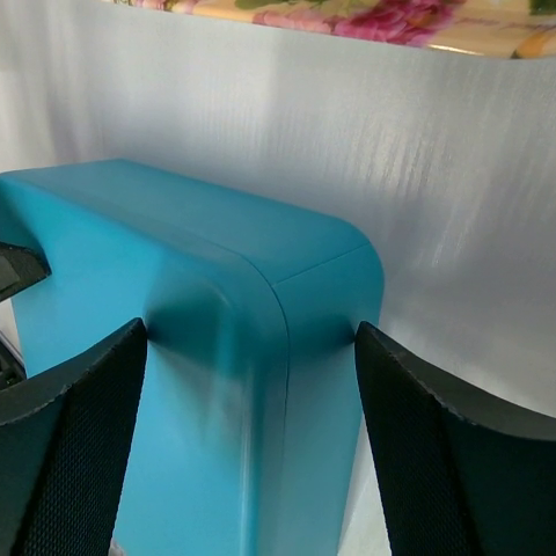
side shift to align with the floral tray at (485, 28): Right 2.2 in.
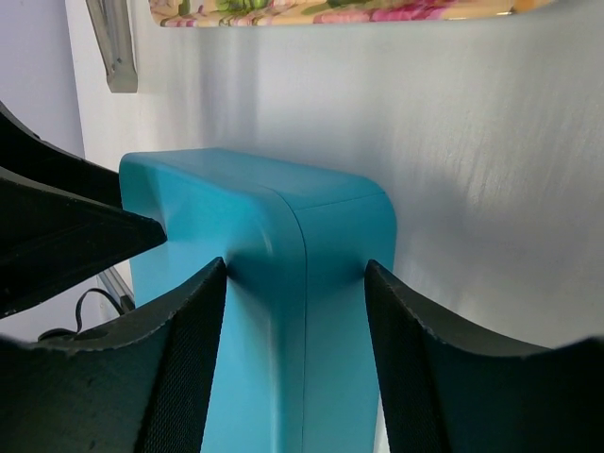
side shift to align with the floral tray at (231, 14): Left 1.5 in.
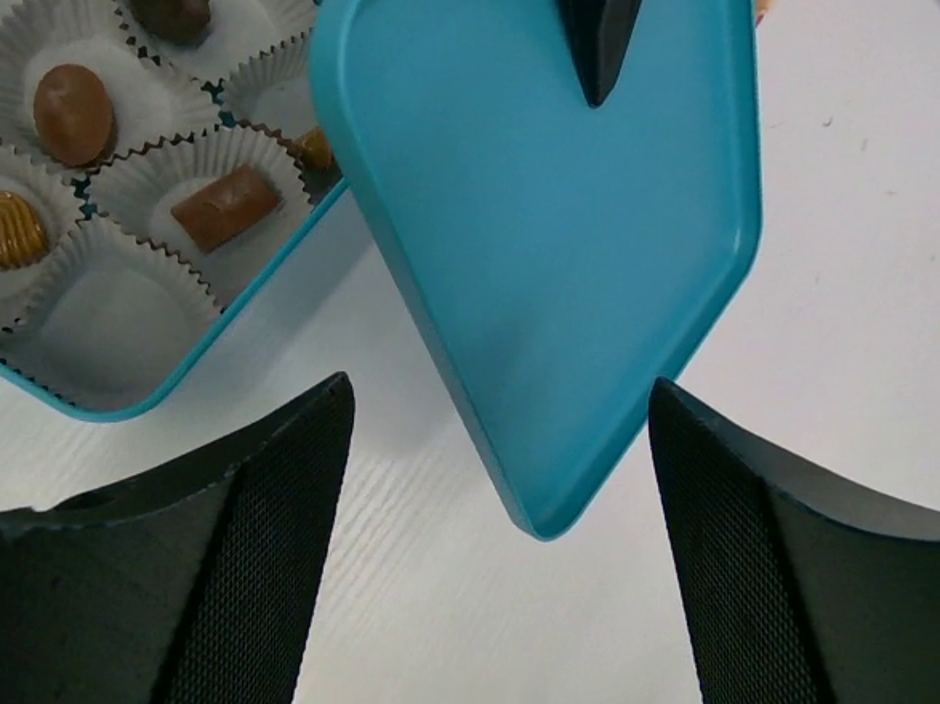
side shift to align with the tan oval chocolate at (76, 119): Left 6.2 in.
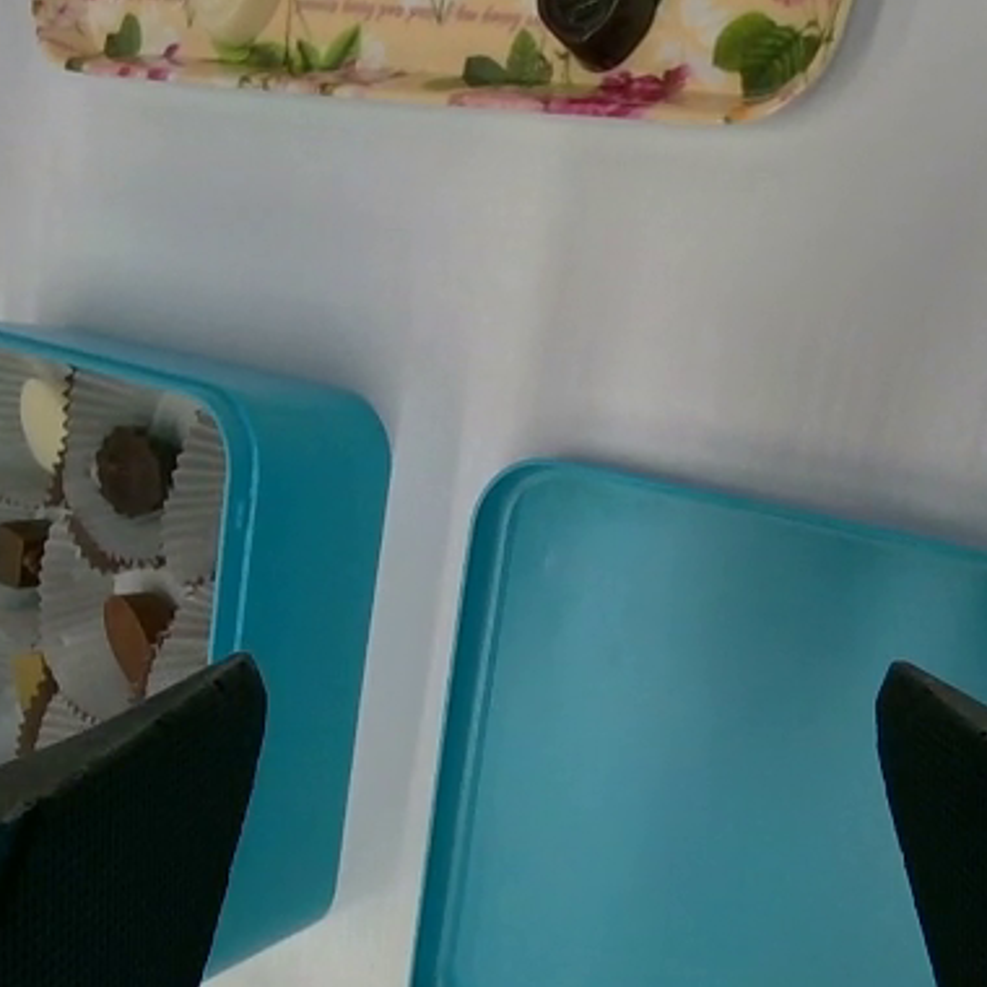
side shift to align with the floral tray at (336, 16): Left 2.8 in.
